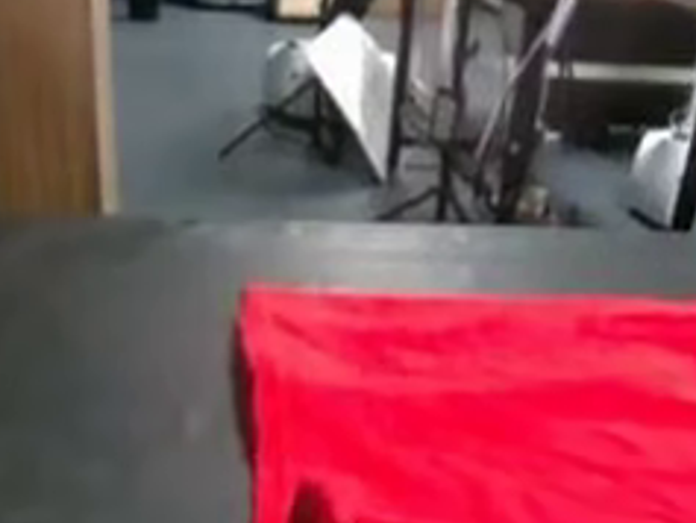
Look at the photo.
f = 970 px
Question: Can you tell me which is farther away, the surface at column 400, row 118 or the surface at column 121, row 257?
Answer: The surface at column 400, row 118.

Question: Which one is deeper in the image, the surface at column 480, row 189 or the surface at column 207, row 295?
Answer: The surface at column 480, row 189.

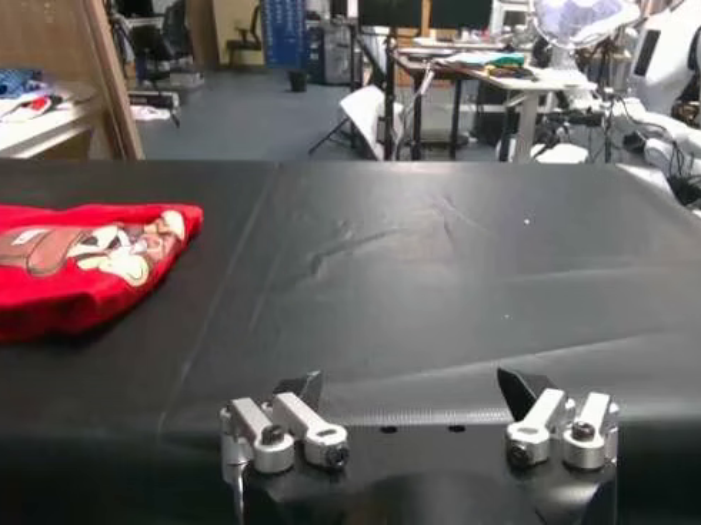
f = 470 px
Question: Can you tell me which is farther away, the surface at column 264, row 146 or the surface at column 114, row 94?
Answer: The surface at column 264, row 146.

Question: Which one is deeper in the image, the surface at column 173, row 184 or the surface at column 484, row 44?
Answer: The surface at column 484, row 44.

